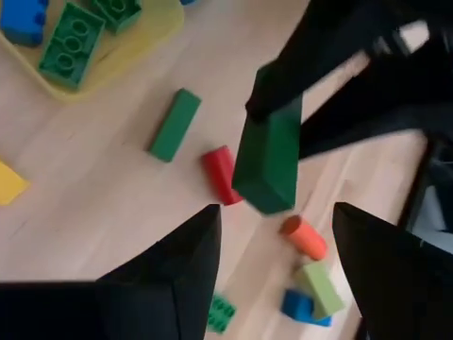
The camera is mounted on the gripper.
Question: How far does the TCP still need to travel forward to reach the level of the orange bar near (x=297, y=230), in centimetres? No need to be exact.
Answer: Roughly 22 cm

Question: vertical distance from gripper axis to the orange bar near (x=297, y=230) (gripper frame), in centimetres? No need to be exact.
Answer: Down: 14 cm

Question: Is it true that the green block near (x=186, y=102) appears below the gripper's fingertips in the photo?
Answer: No

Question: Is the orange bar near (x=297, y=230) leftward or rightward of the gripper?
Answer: Right

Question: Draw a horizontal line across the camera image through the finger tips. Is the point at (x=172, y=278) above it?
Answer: No

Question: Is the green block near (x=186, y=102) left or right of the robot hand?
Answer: Left

